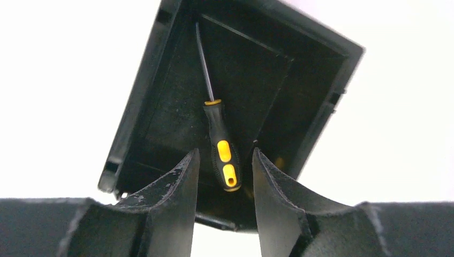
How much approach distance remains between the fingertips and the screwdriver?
26 mm
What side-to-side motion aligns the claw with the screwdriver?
2 mm to the left
